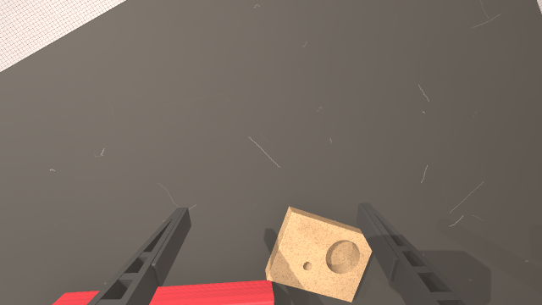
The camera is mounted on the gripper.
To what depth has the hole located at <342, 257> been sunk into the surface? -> 1.1 cm
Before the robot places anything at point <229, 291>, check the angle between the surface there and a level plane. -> 90 degrees
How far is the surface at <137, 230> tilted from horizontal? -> 0 degrees
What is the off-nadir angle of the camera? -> 9 degrees
